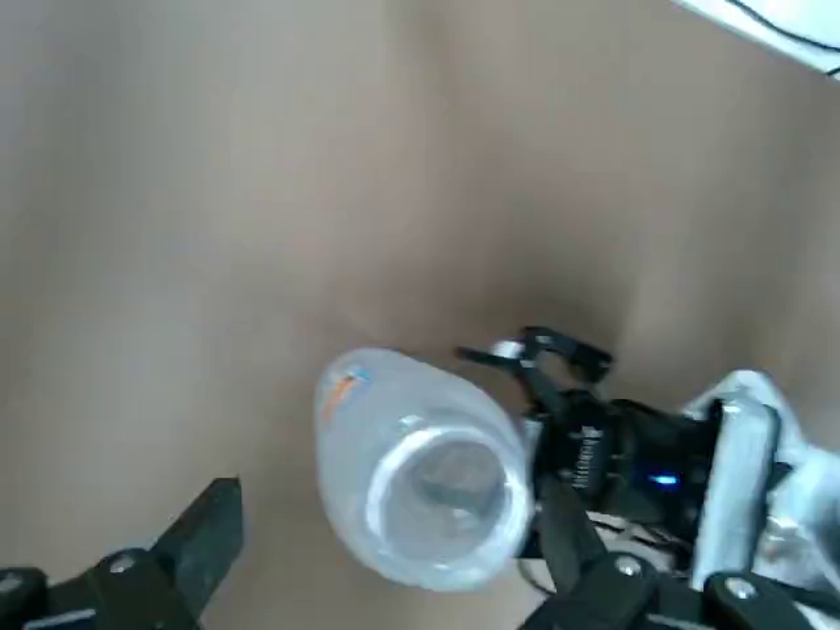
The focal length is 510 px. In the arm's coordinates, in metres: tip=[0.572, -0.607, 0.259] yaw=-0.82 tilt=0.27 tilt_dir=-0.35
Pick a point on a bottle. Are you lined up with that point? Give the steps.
Bottle: at (424, 460)
Where the gripper would land: (383, 465)
Error right in the image ≈ 0.016 m
Error up in the image ≈ 0.001 m
Image right, in the arm's axes = (cos(yaw), sin(yaw)) = (cos(-0.82), sin(-0.82)) = (0.682, -0.731)
Image up, in the arm's axes = (-sin(yaw), cos(yaw)) = (0.731, 0.682)
Move = error right · image right + error up · image up = 0.016 · (0.682, -0.731) + 0.001 · (0.731, 0.682) = (0.012, -0.011) m
Target = tip + move = (0.572, -0.607) + (0.012, -0.011) = (0.584, -0.618) m
Distance to move = √(0.012² + (-0.011)²) = 0.016 m
Lined up (within 0.02 m)? 0.016 < 0.02, so yes
